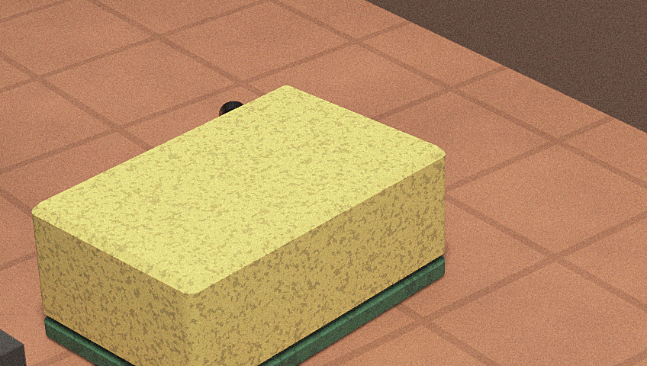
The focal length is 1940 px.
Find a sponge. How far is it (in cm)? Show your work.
Position in the image: (243, 239)
Endpoints: (52, 339), (443, 151)
Span in the image = sqrt((443 - 52)^2 + (339 - 151)^2) = 434 px
Physical span: about 11.5 cm
Distance = focal length * physical span / span in the image = 1940 * 11.5 / 434 = 51.4 cm
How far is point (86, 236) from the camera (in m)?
0.484
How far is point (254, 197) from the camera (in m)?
0.496
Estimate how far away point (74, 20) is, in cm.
69.4
